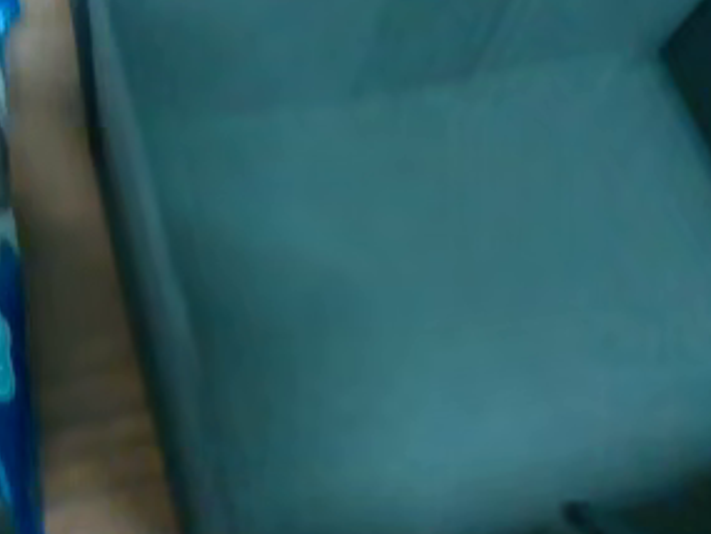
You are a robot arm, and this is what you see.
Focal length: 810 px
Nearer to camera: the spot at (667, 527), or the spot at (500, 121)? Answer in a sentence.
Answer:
The nearer one is the spot at (667, 527).
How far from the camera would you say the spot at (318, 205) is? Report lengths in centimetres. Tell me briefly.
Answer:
Around 24.3 cm.
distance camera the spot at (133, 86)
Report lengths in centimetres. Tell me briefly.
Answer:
Depth: 21.3 cm.
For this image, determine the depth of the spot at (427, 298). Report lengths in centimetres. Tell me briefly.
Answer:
About 24.0 cm from the camera.
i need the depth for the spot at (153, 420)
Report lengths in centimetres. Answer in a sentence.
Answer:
I'd say 21.0 cm.
